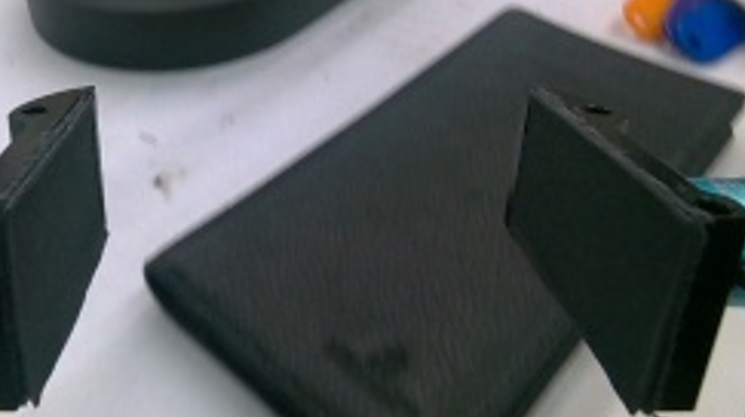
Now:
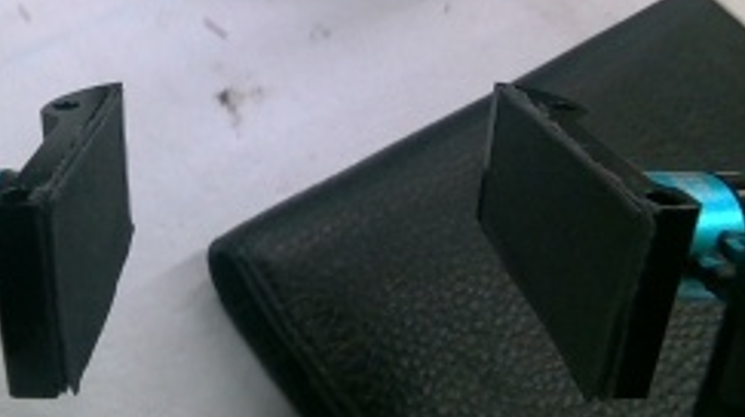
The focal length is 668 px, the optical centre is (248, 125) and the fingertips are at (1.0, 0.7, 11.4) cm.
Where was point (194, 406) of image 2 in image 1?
[152, 409]
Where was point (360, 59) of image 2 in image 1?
[259, 131]
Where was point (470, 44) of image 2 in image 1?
[345, 98]
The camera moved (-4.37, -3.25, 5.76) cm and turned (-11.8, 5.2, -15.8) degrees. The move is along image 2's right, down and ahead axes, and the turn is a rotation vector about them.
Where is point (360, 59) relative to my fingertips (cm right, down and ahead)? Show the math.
Match in image 1: (259, 131)
Lens distortion: small
With the camera's turn undone = (259, 131) rotated by (11.8, -5.2, 15.8) degrees = (216, -12)
Disparity in x = 216 − 360 = -144 px
Pixels from centre = 216 − 248 = -32 px
Depth = (focal length × move right − pixels from centre × move ahead) / disparity = (668 × (-4.37) − (-32) × 5.76) / (-144) = (-2919.16 − (-184.32)) / (-144) = -2734.84 / (-144) = 19.0 cm
Right of the camera = (x − centre x) × depth / focal length = (360 − 248) × 19.0 / 668 = 3.2 cm
Down from the camera = (y − centre y) × depth / focal length = (59 − 125) × 19.0 / 668 = -1.9 cm
Offset = (right, down, depth) − fingertips = (3.2, -1.9, 19.0) − (1.0, 0.7, 11.4) = (2.2, -2.6, 7.6) cm
Between the fingers? no
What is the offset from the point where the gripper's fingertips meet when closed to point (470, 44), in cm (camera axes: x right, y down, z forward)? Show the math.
Match in image 1: (345, 98)
Lens distortion: small
With the camera's turn undone = (345, 98) rotated by (11.8, -5.2, 15.8) degrees = (309, -20)
Disparity in x = 309 − 470 = -161 px
Pixels from centre = 309 − 248 = 61 px
Depth = (focal length × move right − pixels from centre × move ahead) / disparity = (668 × (-4.37) − 61 × 5.76) / (-161) = (-2919.16 − 351.36) / (-161) = -3270.52 / (-161) = 20.3 cm
Right of the camera = (x − centre x) × depth / focal length = (470 − 248) × 20.3 / 668 = 6.7 cm
Down from the camera = (y − centre y) × depth / focal length = (44 − 125) × 20.3 / 668 = -2.5 cm
Offset = (right, down, depth) − fingertips = (6.7, -2.5, 20.3) − (1.0, 0.7, 11.4) = (5.7, -3.2, 8.9) cm
Between the fingers? no
